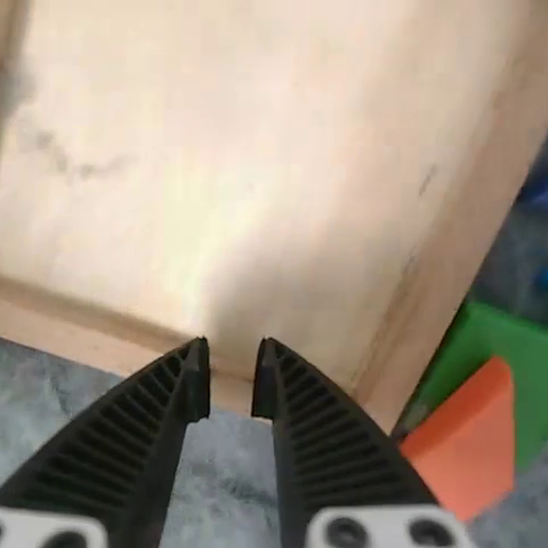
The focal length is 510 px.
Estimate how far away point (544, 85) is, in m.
0.109
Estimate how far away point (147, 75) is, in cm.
11.2
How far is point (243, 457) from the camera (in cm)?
13.9
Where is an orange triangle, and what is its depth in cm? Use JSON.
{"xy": [459, 440], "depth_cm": 11.8}
